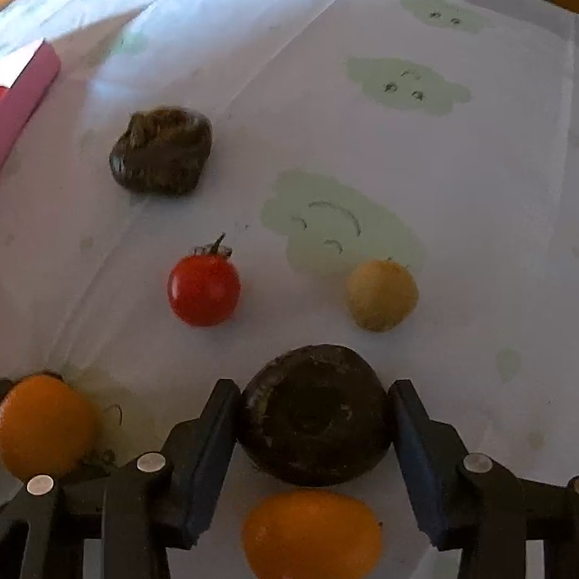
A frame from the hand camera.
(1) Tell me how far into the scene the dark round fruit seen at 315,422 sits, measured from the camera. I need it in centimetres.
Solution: 10.1 centimetres or so.
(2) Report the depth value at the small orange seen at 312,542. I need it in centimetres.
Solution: The camera is 8.3 centimetres from the small orange seen at 312,542.
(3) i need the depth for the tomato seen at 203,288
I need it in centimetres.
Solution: Approximately 12.4 centimetres.
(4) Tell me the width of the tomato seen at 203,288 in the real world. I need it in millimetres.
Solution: My estimate is 26 millimetres.
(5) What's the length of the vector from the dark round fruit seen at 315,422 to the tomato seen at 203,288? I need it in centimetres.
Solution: Roughly 5.7 centimetres in a straight line.
